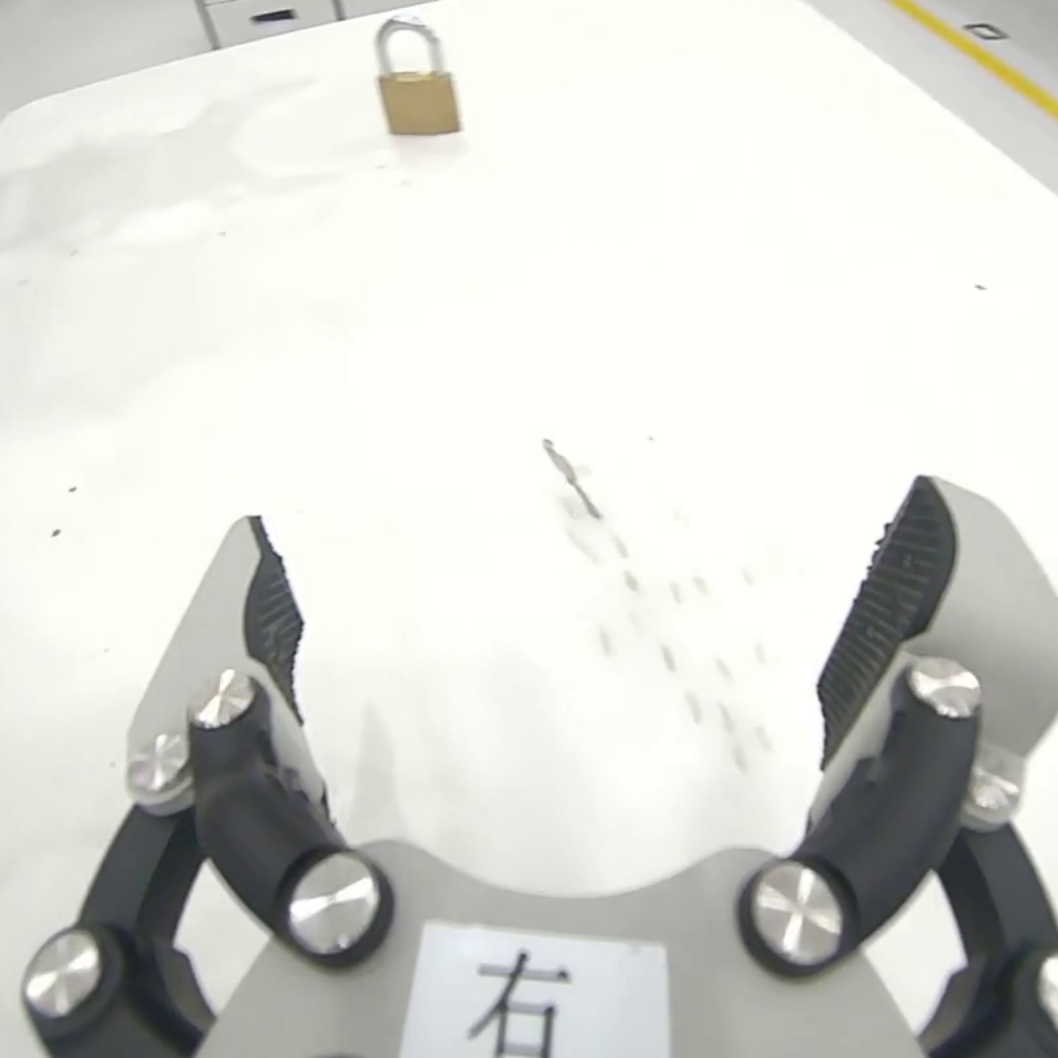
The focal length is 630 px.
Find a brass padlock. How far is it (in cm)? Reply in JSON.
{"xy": [420, 102], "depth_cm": 36.6}
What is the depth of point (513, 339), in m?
0.282
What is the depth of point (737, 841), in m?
0.174
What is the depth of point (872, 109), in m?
0.374
